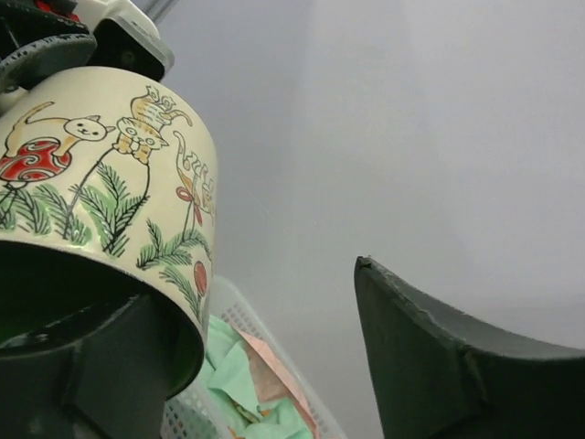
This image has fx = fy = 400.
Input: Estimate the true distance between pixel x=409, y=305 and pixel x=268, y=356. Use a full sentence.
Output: As the crow flies, pixel x=409, y=305 to pixel x=268, y=356 is 56.1 cm.
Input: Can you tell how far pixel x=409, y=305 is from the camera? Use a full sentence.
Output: In this image, the depth of pixel x=409, y=305 is roughly 9.7 cm.
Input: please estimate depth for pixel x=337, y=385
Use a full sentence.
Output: The distance from the camera to pixel x=337, y=385 is 66.7 cm.
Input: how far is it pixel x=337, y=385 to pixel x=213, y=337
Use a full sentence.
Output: The estimated distance from pixel x=213, y=337 to pixel x=337, y=385 is 22.6 cm.
